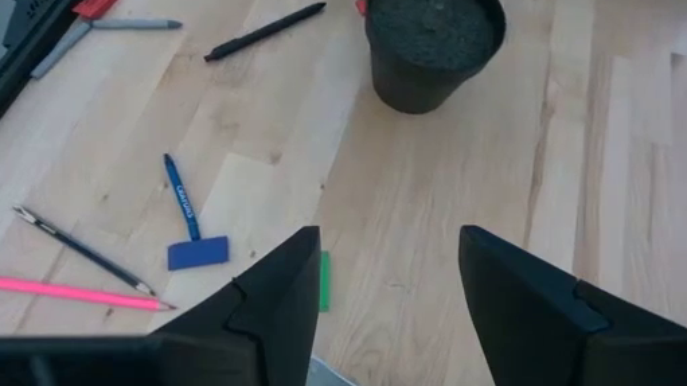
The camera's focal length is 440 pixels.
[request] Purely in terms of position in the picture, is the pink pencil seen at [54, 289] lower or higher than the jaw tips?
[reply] The pink pencil seen at [54, 289] is lower in the picture.
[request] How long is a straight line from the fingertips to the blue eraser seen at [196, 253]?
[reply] That's about 29.1 cm.
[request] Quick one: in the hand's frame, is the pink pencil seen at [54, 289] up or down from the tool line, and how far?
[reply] Should be 14.8 cm down.
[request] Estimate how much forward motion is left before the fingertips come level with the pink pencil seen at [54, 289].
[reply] I'd say 19.1 cm.
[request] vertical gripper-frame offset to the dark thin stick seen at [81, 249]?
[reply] Moving 12.4 cm down aligns it.
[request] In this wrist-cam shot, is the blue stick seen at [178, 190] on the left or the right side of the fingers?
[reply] Looks like left.
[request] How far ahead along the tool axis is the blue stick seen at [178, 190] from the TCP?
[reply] It's 25.3 cm.
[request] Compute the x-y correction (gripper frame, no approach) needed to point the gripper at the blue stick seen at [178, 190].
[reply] Move 16.4 cm left and 8.8 cm down.
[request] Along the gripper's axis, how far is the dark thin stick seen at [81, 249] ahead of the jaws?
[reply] 21.3 cm in the pointing direction.
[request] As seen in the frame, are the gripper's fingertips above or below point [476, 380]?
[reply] In the frame, the gripper's fingertips are above point [476, 380].
